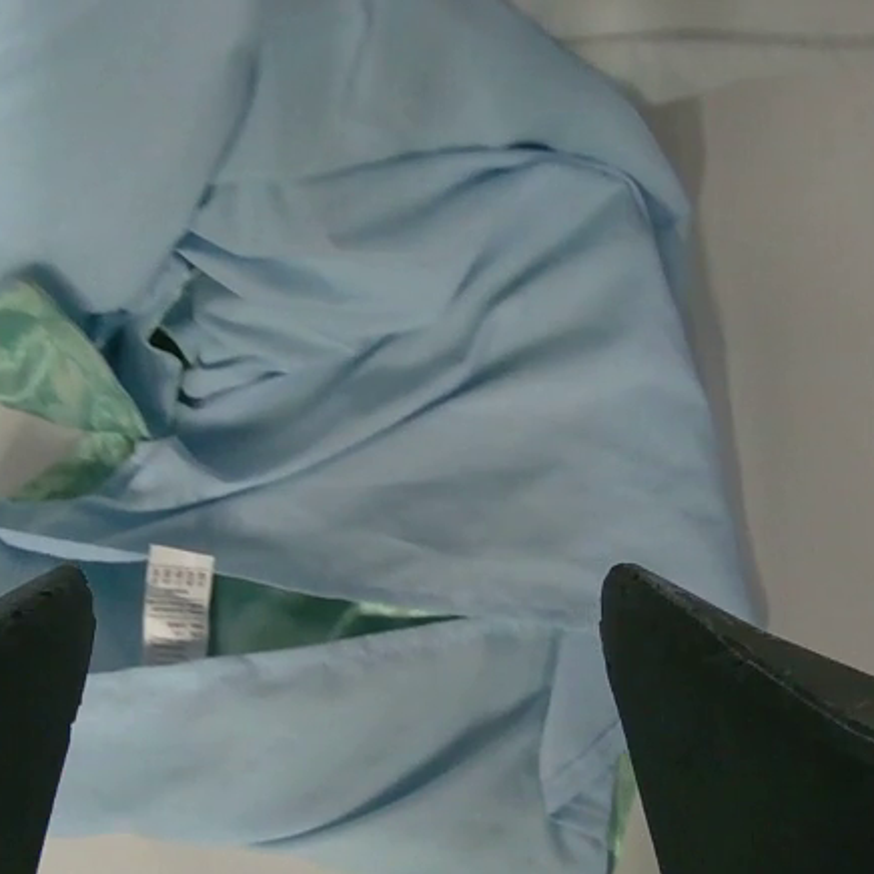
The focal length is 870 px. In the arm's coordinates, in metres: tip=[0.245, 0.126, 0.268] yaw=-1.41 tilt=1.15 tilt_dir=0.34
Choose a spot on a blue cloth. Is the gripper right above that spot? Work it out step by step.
Blue cloth: at (391, 361)
Spot straight below the gripper: (559, 642)
Gap right in the picture ≈ -0.070 m
Gap up in the picture ≈ 0.134 m
Picture right, in the arm's axes = (cos(yaw), sin(yaw)) = (cos(-1.41), sin(-1.41)) = (0.160, -0.987)
Picture up, in the arm's axes = (-sin(yaw), cos(yaw)) = (0.987, 0.160)
Move = gap right · picture right + gap up · picture up = -0.070 · (0.160, -0.987) + 0.134 · (0.987, 0.160) = (0.121, 0.091) m
Target = tip + move = (0.245, 0.126) + (0.121, 0.091) = (0.366, 0.217) m
Distance to move = √(0.121² + 0.091²) = 0.151 m
Lined up (within 0.02 m)? 0.151 ≥ 0.02, so no
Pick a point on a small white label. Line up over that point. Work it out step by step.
Small white label: at (177, 592)
Spot straight below the gripper: (559, 642)
Gap right in the picture ≈ -0.165 m
Gap up in the picture ≈ 0.025 m
Picture right, in the arm's axes = (cos(yaw), sin(yaw)) = (cos(-1.41), sin(-1.41)) = (0.160, -0.987)
Picture up, in the arm's axes = (-sin(yaw), cos(yaw)) = (0.987, 0.160)
Move = gap right · picture right + gap up · picture up = -0.165 · (0.160, -0.987) + 0.025 · (0.987, 0.160) = (-0.002, 0.167) m
Target = tip + move = (0.245, 0.126) + (-0.002, 0.167) = (0.243, 0.293) m
Distance to move = √((-0.002)² + 0.167²) = 0.167 m
Lined up before moving (within 0.02 m)? 0.167 ≥ 0.02, so no
